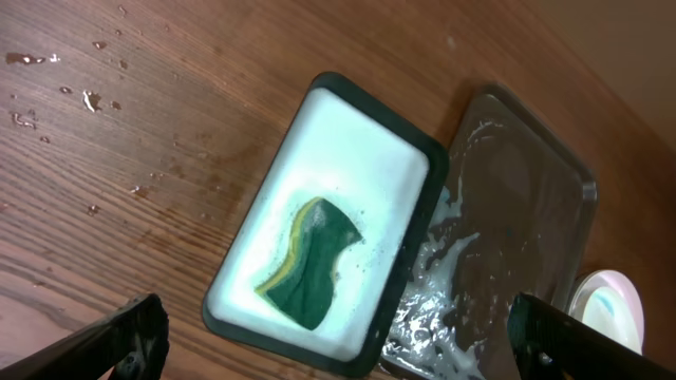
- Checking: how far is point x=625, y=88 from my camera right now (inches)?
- approx. 23.3 inches
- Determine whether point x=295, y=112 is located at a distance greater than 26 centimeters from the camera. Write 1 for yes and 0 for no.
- 1
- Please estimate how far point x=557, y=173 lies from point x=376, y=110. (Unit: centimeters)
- approx. 33.4 centimeters
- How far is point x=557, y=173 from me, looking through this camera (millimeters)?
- approx. 530 millimeters
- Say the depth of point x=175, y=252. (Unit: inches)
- approx. 12.4 inches
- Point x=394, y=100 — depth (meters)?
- approx. 0.421 meters
